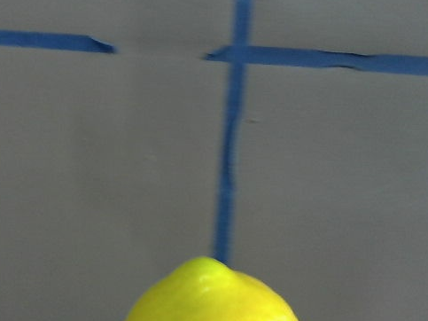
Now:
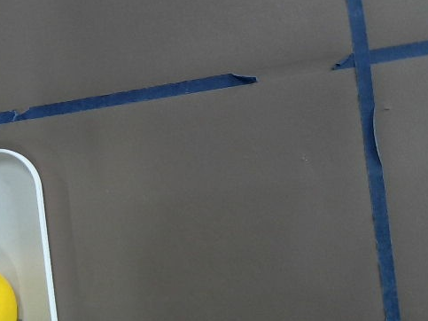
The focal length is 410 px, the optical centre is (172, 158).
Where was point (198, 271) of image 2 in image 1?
hidden
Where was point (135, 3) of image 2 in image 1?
out of view
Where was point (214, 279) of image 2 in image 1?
hidden
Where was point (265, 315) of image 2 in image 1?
out of view
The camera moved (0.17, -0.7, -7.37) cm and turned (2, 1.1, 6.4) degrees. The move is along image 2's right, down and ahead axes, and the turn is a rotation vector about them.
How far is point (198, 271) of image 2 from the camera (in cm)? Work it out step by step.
Same point in image 1: hidden, so can't triangulate
Depth ≈ 31.5 cm
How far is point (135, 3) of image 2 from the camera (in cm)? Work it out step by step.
Same point in image 1: out of view, so can't triangulate
Depth ≈ 32.0 cm
